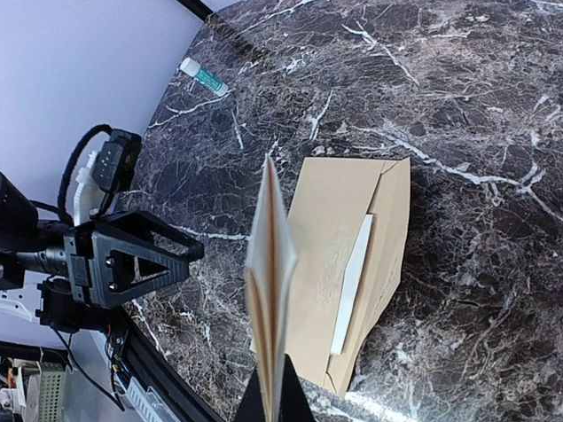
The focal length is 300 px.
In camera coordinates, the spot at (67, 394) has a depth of 567 mm.
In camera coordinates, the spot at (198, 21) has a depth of 712 mm.
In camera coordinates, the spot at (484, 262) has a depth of 200 mm.
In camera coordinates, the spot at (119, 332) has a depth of 454 mm.
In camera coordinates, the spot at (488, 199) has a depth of 210 mm.
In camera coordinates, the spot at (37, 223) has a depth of 217 mm.
